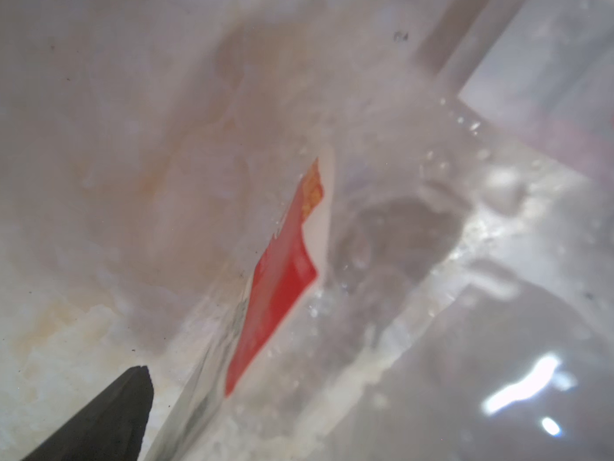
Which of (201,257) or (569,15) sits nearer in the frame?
(569,15)

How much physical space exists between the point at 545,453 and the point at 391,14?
0.157 m

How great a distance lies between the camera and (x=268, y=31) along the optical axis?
0.240 feet

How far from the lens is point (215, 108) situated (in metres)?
0.082

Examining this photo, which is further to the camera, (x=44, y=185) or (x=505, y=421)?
(x=505, y=421)

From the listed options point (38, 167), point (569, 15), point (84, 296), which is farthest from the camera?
point (84, 296)

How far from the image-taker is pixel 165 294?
0.367 feet

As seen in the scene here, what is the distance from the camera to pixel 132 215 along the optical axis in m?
0.098

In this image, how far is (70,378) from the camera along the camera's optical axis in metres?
0.138

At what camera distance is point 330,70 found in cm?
7.6

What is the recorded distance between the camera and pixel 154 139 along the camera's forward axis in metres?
0.087

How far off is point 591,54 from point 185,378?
0.547ft

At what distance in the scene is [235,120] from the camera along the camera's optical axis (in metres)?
0.083

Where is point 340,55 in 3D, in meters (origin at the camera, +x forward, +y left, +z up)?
(0.075, -0.008, 0.042)

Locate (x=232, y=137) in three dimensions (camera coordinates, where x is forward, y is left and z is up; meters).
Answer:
(0.085, 0.022, 0.026)

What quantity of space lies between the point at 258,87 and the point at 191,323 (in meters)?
0.088

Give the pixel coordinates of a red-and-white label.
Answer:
(281, 275)

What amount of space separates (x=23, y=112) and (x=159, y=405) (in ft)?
0.420
